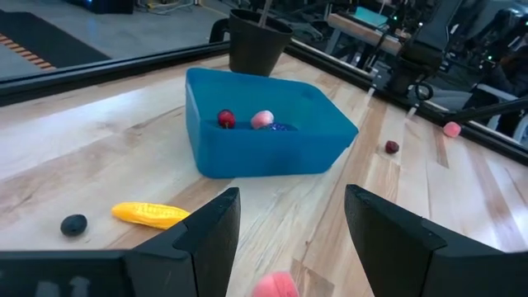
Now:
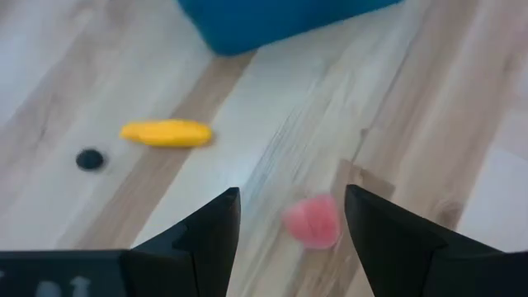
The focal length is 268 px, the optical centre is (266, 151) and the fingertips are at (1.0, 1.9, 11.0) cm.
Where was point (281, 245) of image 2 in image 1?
out of view
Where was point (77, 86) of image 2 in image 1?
[79, 172]
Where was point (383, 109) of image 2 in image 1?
[318, 230]
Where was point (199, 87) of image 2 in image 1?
[186, 192]
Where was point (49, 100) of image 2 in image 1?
[47, 176]
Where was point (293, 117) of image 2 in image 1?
[257, 225]
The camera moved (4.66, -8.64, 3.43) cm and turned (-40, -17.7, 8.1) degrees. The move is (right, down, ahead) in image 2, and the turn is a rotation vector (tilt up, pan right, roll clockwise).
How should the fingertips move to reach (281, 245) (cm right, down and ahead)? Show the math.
In image 1: out of view, so can't triangulate
Estimated depth ~ 17.2 cm
Right of the camera = (x - centre x) * depth / focal length = (281 - 266) * 17.2 / 268 = 1.0 cm
Down from the camera = (y - centre y) * depth / focal length = (245 - 151) * 17.2 / 268 = 6.0 cm
From the fingertips = (right, down, depth) - fingertips = (1.0, 6.0, 17.2) - (1.0, 1.9, 11.0) = (0.0, 4.1, 6.2) cm
Between the fingers? no
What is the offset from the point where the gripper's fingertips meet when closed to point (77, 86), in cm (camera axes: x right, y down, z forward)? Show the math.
In image 1: (79, 172)
Lens distortion: small
Corrected for the turn = (79, 172) rotated by (40, 17.7, -8.1) degrees = (156, -3)
Parallax in y = -3 - 86 = -89 px
Pixels from centre = -3 - 151 = -154 px
Depth = (focal length * move down - pixels from centre * move ahead) / parallax = (268 * (-8.64) - (-154) * 3.43) / (-89) = (-2315.52 - (-528.22)) / (-89) = -1787.3 / (-89) = 20.1 cm
Right of the camera = (x - centre x) * depth / focal length = (77 - 266) * 20.1 / 268 = -14.2 cm
Down from the camera = (y - centre y) * depth / focal length = (86 - 151) * 20.1 / 268 = -4.9 cm
From the fingertips = (right, down, depth) - fingertips = (-14.2, -4.9, 20.1) - (1.0, 1.9, 11.0) = (-15.2, -6.8, 9.1) cm
Between the fingers? no
